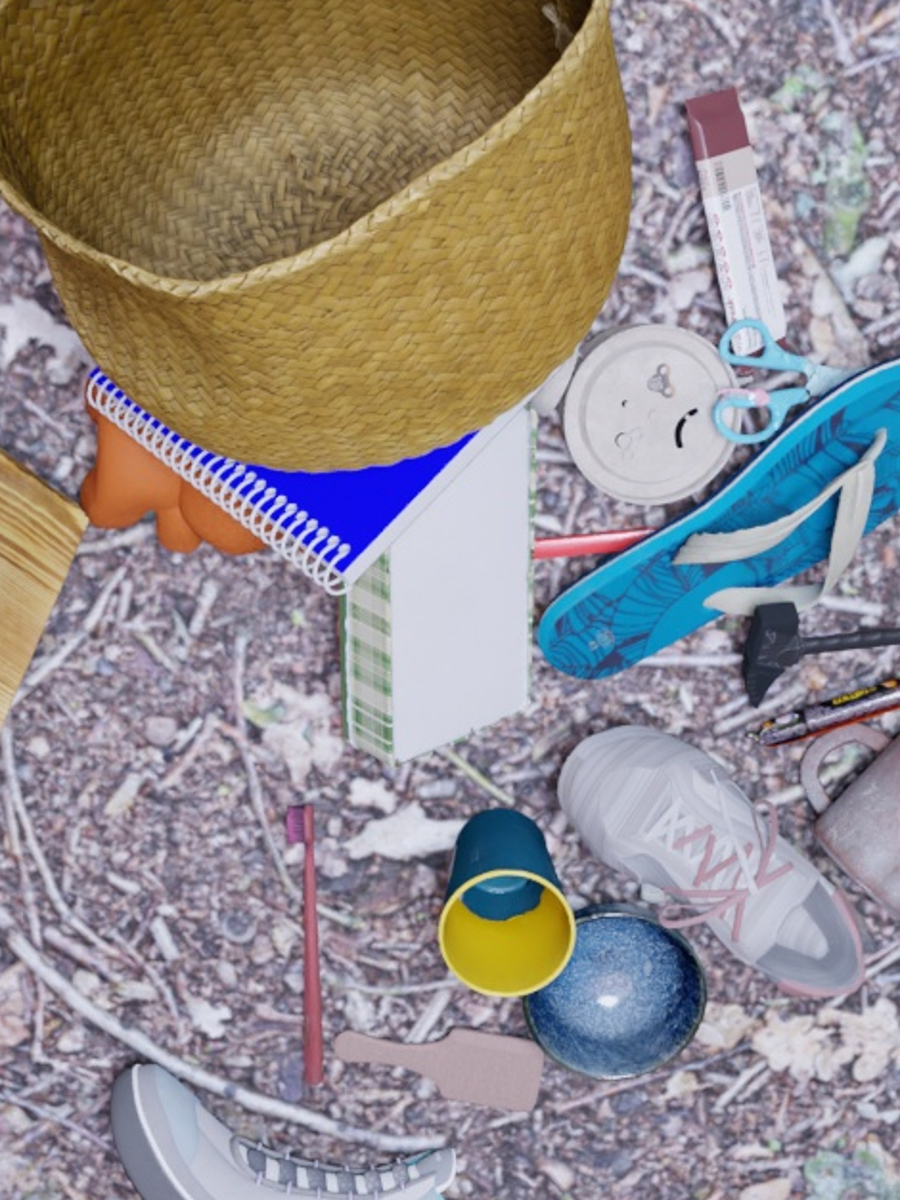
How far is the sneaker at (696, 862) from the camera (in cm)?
104.2
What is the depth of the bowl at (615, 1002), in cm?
110.4
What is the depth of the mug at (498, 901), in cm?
105.3
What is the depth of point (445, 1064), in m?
1.13
